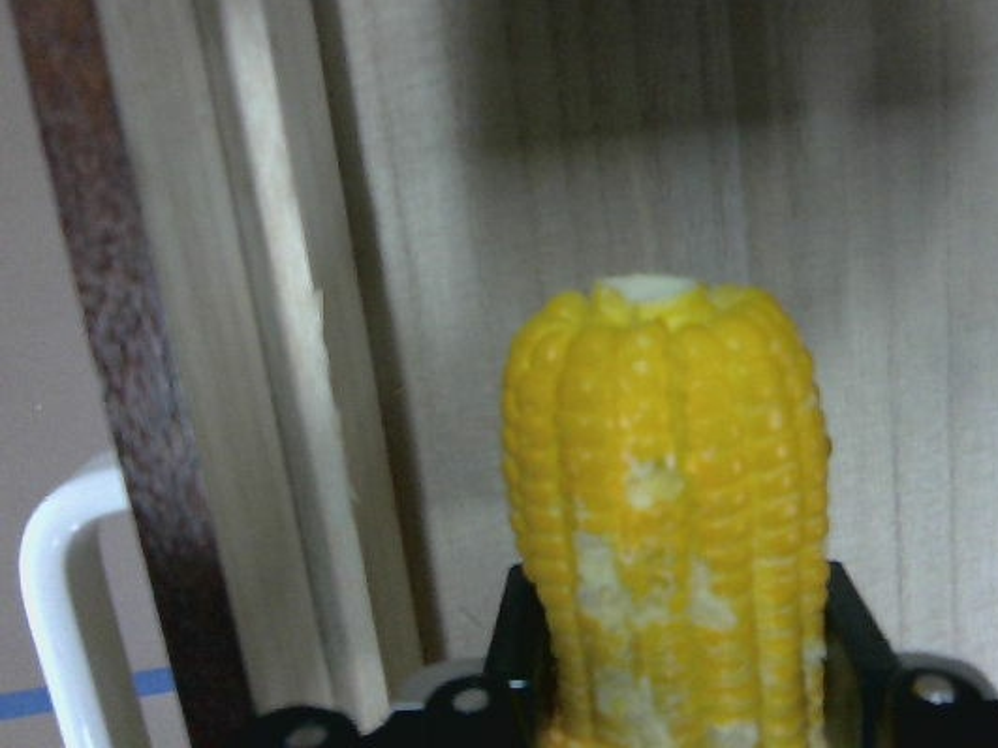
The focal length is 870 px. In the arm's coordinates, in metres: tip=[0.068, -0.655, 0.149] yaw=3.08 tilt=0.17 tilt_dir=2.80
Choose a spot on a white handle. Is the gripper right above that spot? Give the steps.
White handle: at (64, 587)
Where the gripper would land: (674, 613)
Offset right in the image ≈ -0.100 m
Offset up in the image ≈ 0.016 m
Image right, in the arm's axes = (cos(yaw), sin(yaw)) = (cos(3.08), sin(3.08)) = (-0.998, 0.062)
Image up, in the arm's axes = (-sin(yaw), cos(yaw)) = (-0.062, -0.998)
Move = offset right × image right + offset up × image up = -0.100 × (-0.998, 0.062) + 0.016 × (-0.062, -0.998) = (0.099, -0.022) m
New position = tip + move = (0.068, -0.655) + (0.099, -0.022) = (0.167, -0.677) m
Length of the move = √(0.099² + (-0.022)²) = 0.101 m
Lined up (within 0.02 m)? 0.101 ≥ 0.02, so no
